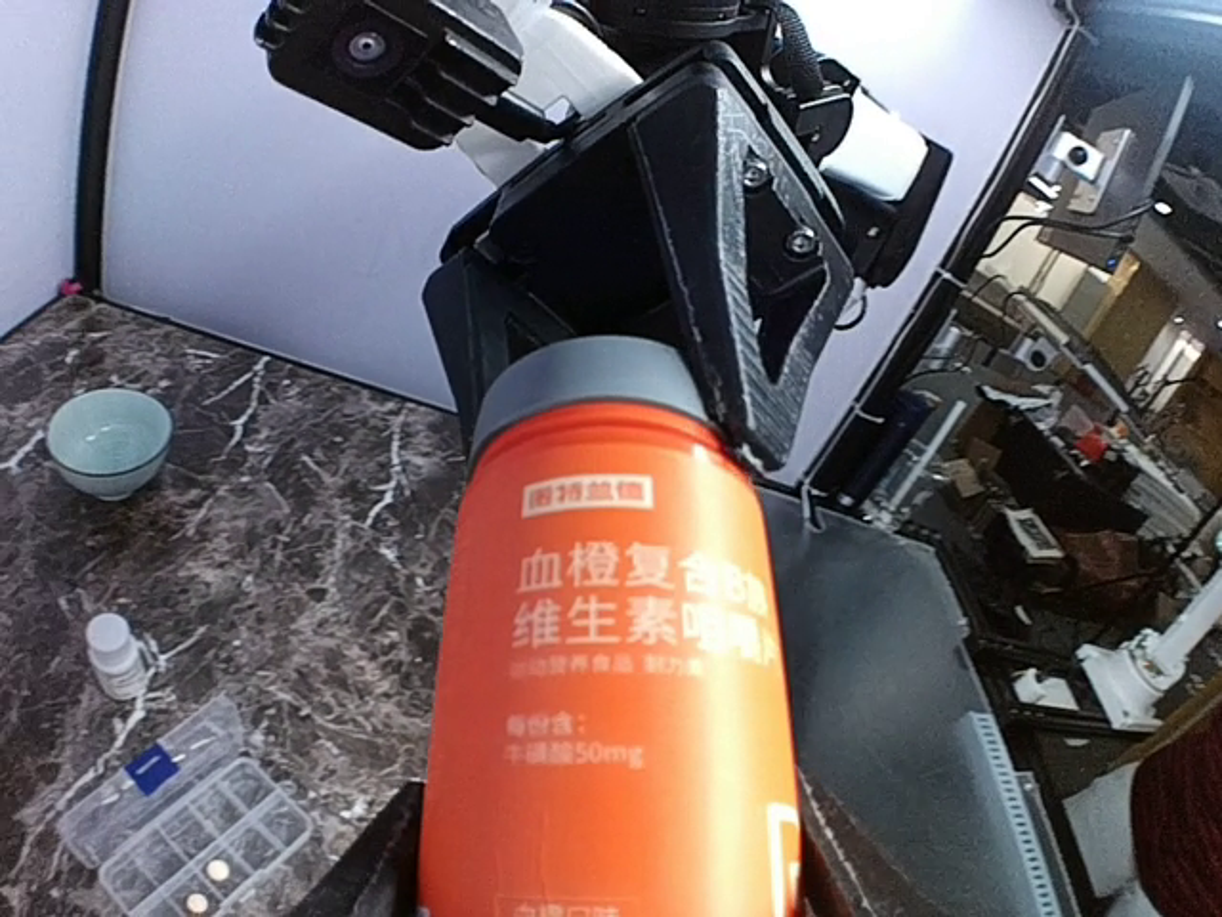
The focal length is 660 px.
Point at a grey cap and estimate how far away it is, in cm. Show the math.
Pixel: (579, 371)
Edge pixels: (482, 405), (688, 373)
Span in the image = sqrt((688 - 482)^2 + (405 - 373)^2) = 208 px
Actual span ≈ 3.4 cm
Depth = focal length * actual span / span in the image = 660 * 3.4 / 208 = 10.8 cm
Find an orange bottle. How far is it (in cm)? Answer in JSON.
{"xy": [613, 753], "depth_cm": 6.6}
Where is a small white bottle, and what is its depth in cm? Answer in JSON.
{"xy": [117, 660], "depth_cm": 31.1}
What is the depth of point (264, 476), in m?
0.540
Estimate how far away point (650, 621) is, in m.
0.075
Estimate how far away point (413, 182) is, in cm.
63.7
